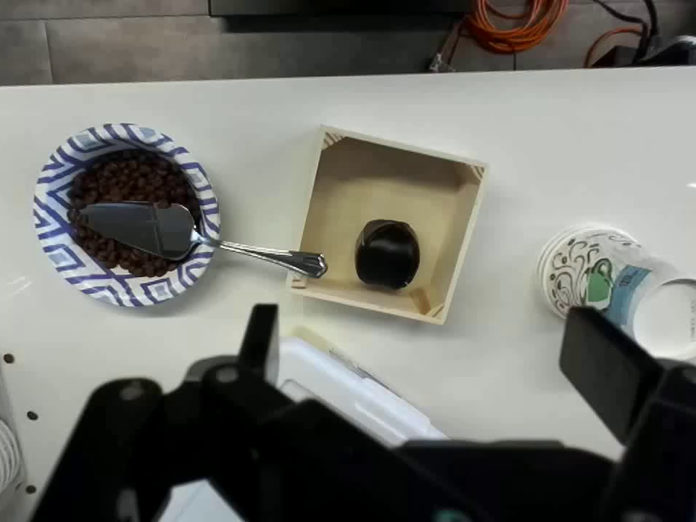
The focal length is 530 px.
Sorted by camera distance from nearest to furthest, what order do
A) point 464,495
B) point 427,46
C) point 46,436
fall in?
point 464,495
point 46,436
point 427,46

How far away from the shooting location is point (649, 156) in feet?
1.55

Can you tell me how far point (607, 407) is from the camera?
139 mm

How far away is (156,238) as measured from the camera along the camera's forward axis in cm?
44.1

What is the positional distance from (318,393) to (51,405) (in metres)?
0.30

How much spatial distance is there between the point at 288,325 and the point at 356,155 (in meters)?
0.17

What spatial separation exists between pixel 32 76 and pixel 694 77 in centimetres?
130.9

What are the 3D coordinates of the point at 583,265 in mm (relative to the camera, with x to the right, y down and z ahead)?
(185, 4, 432)

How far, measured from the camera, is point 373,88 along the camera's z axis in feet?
1.46

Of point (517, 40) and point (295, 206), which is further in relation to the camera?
point (517, 40)

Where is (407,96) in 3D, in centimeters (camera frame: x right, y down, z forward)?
(4.9, -13.8, 44.9)

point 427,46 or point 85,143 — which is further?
point 427,46

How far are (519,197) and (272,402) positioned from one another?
41.6 centimetres

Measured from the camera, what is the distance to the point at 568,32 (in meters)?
1.32

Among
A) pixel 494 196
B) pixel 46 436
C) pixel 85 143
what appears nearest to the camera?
pixel 85 143

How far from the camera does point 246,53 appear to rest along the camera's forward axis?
123.8 centimetres

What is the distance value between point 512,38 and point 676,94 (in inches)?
36.45

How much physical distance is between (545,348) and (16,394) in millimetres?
510

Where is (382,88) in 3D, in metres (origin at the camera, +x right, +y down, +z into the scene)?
(0.028, -0.144, 0.447)

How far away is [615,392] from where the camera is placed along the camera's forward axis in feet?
0.44

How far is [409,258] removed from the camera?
0.43 metres

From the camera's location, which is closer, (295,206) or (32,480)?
(295,206)

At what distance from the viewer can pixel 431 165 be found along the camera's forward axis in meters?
0.46
